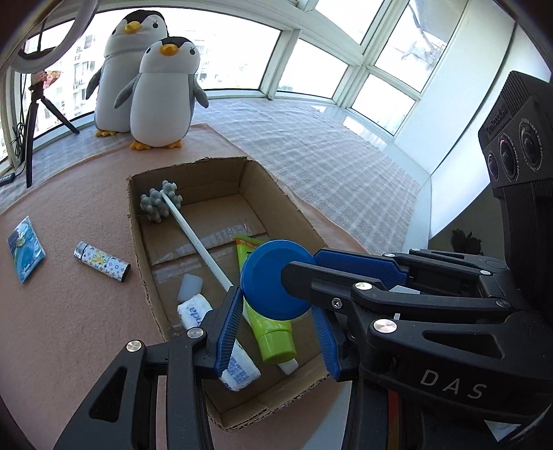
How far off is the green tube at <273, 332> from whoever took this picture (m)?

About 0.153 m.

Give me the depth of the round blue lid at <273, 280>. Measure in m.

About 0.122 m.

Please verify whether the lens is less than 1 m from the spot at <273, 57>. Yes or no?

Yes.

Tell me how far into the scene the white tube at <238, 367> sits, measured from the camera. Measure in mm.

About 123 mm.

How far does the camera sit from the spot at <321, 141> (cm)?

About 58.9 cm.

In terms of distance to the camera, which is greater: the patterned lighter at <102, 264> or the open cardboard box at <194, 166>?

The open cardboard box.

